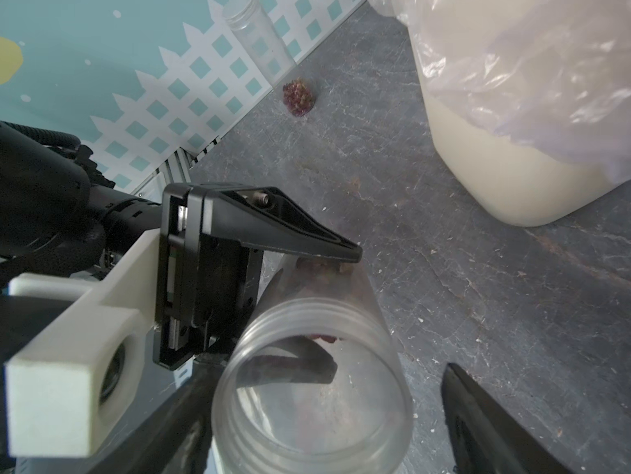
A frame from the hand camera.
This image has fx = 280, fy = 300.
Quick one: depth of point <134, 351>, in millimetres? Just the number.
99
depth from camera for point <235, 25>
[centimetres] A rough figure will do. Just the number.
38
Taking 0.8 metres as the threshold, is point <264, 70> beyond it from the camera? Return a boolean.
False
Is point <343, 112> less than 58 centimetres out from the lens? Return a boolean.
True
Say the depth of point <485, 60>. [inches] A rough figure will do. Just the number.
4
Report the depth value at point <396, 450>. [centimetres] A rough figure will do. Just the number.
9
